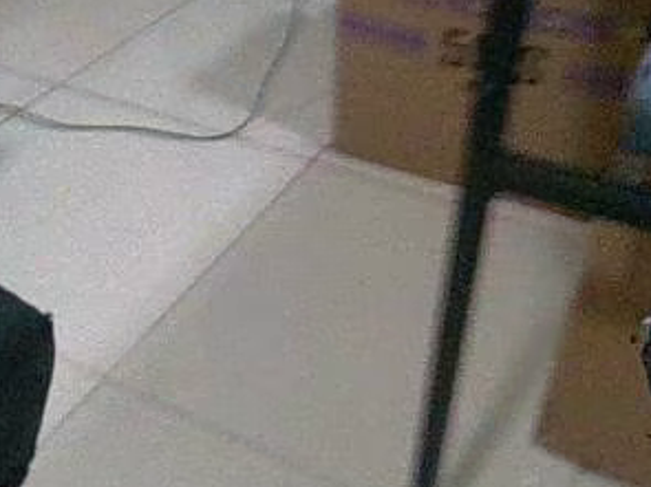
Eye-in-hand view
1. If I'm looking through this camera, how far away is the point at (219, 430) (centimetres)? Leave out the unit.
103.2
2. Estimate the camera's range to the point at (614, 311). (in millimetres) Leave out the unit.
839
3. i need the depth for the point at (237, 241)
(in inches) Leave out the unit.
50.8
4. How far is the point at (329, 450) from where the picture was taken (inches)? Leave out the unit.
39.9
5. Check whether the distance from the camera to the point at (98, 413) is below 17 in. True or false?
false
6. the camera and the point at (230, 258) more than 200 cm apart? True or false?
false
